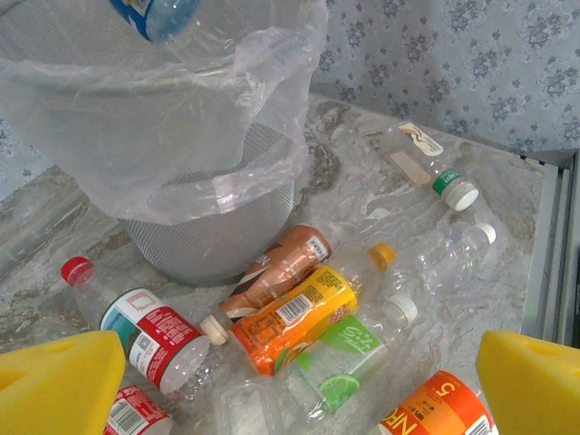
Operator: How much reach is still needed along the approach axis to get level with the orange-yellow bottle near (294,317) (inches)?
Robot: 7.9 inches
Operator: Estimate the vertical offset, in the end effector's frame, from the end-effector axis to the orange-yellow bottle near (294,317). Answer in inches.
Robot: 6.4 inches down
